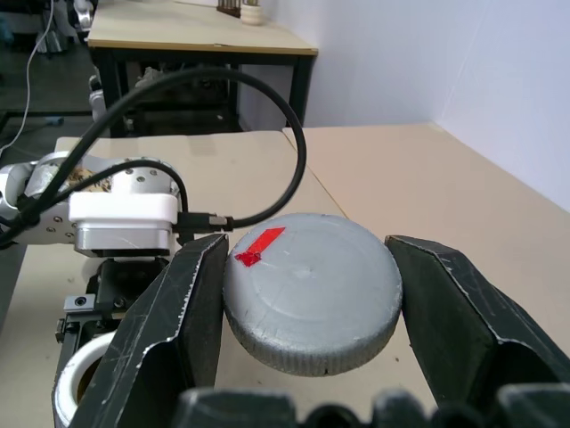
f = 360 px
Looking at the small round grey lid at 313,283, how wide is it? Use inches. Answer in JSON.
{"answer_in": 1.7}
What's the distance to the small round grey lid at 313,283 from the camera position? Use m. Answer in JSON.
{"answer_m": 0.084}
